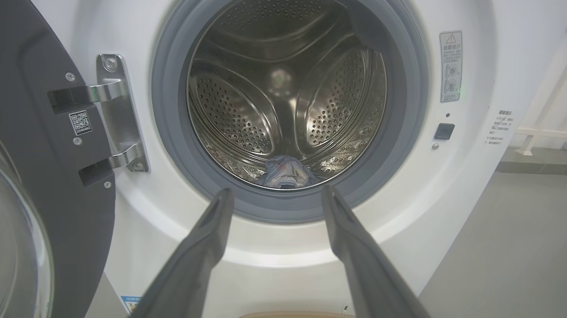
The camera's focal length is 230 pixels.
Pixel 262,223 is farther from the camera than pixel 38,126 by 0.19 metres.
From pixel 38,126 to pixel 392,180 it is 0.39 metres.
Looking through the camera, pixel 289,199 is about 0.37 metres away.
The depth of pixel 392,180 is 0.33 metres.
From the lens, pixel 400,58 is about 0.25 metres away.
The estimated distance from pixel 526,151 to pixel 262,223 is 1.59 metres.
From the camera's viewpoint, the farther of pixel 526,151 and pixel 103,180 is pixel 526,151.
